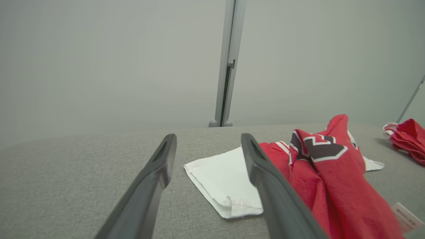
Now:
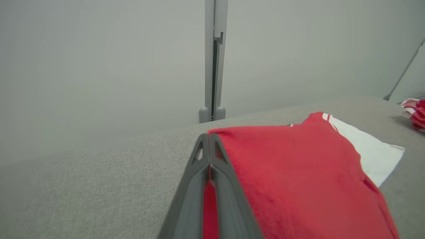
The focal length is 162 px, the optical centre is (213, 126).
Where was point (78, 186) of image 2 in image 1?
[114, 152]
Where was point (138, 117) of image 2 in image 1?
[157, 122]
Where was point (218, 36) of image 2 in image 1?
[231, 62]
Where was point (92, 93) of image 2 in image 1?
[124, 98]
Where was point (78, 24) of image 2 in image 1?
[125, 45]
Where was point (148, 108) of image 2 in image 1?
[166, 115]
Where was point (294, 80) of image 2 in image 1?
[297, 105]
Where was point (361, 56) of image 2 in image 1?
[361, 89]
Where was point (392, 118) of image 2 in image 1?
[376, 139]
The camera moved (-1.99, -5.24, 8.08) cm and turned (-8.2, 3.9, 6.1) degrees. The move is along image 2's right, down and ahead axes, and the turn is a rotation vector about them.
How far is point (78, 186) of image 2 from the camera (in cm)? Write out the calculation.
Match in image 1: (114, 152)
Lens distortion: too large to triangulate
Depth ≈ 20.7 cm
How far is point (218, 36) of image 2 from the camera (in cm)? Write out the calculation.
Match in image 1: (231, 62)
Lens distortion: small
With the camera's turn undone = (231, 62) rotated by (8.2, -3.9, -6.1) degrees = (212, 33)
Disparity in x = 212 - 218 = -6 px, too small to triangulate
Depth ≈ 51.8 cm
